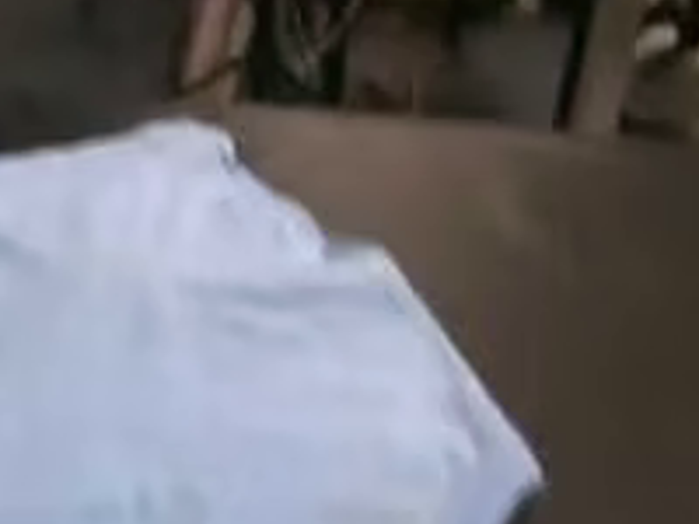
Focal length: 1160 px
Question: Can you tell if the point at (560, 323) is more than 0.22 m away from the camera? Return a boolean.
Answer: true

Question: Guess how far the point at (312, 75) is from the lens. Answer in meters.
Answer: 2.40

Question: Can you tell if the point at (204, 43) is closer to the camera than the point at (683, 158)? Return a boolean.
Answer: false

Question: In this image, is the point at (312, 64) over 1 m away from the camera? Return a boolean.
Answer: true

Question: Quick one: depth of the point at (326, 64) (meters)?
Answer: 2.30

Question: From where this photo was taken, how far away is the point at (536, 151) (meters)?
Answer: 0.59

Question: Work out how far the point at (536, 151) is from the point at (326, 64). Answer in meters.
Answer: 1.75

